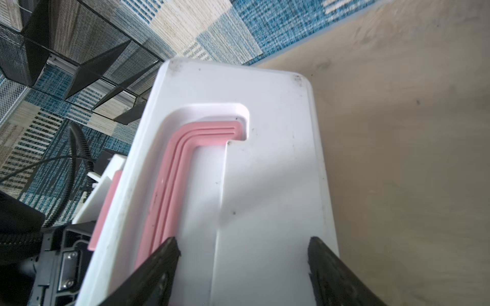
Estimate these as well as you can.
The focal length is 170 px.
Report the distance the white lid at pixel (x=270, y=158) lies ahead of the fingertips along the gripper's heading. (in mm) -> around 35 mm
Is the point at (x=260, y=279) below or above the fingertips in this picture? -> below
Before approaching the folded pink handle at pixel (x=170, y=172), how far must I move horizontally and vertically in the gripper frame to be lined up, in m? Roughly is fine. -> 0.05 m left / 0.02 m up
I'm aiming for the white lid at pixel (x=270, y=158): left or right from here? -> right
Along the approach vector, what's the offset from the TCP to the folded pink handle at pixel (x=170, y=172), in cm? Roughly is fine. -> around 4 cm
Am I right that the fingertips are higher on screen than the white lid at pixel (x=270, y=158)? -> no
